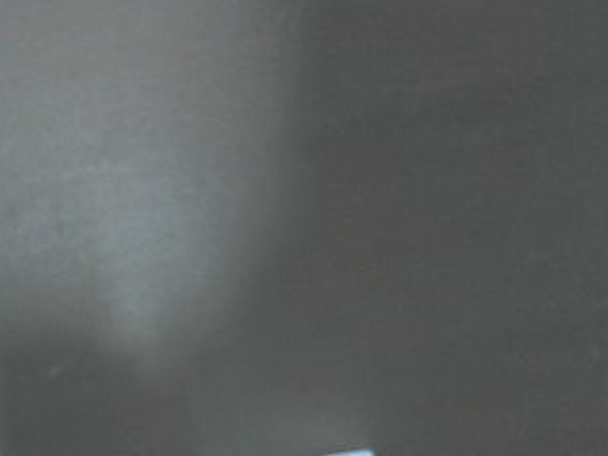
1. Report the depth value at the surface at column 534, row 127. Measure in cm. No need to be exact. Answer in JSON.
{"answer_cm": 15}
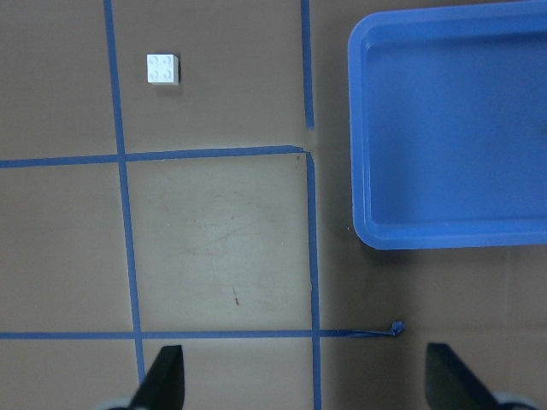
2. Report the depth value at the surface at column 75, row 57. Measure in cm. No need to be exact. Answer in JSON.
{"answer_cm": 49}
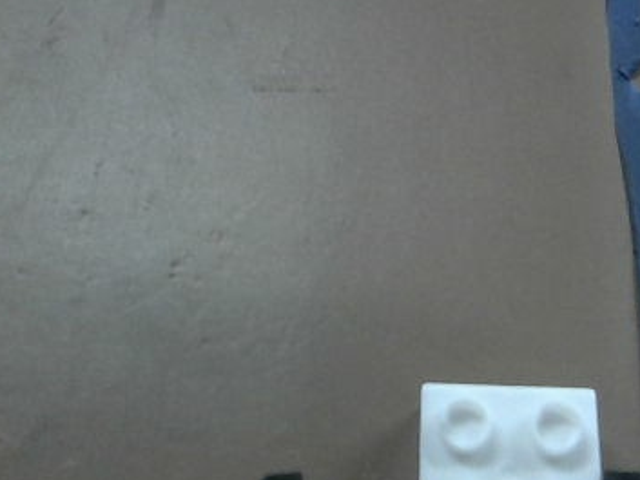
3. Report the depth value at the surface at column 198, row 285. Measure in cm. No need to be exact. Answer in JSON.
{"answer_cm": 19}
